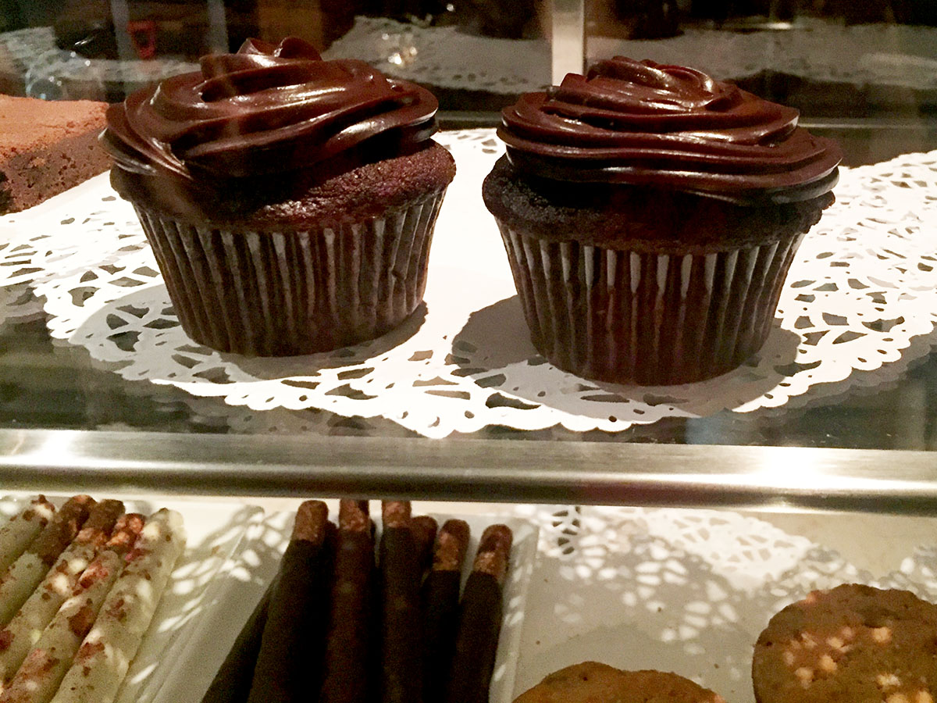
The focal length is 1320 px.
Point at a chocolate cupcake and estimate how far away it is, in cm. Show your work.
Position in the image: (654, 217)
Endpoints: (519, 287), (825, 139)
Apparent size = √((825 − 519)² + (287 − 139)²) = 340 px
Physical size ≈ 7.7 cm
Distance from the camera = focal length × physical size / apparent size = 1320 × 7.7 / 340 = 29.9 cm
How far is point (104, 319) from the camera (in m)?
0.33
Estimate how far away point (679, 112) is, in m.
0.29
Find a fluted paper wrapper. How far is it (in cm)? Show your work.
Position in the image: (294, 280)
Endpoints: (168, 287), (423, 271)
Apparent size = √((423 − 168)² + (287 − 271)²) = 256 px
Physical size ≈ 6.2 cm
Distance from the camera = focal length × physical size / apparent size = 1320 × 6.2 / 256 = 32.0 cm
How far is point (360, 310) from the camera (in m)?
0.32
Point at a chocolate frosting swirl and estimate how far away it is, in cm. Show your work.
Position in the image: (667, 135)
Endpoints: (504, 112), (842, 158)
Apparent size = √((842 − 504)² + (158 − 112)²) = 341 px
Physical size ≈ 7.5 cm
Distance from the camera = focal length × physical size / apparent size = 1320 × 7.5 / 341 = 29.0 cm
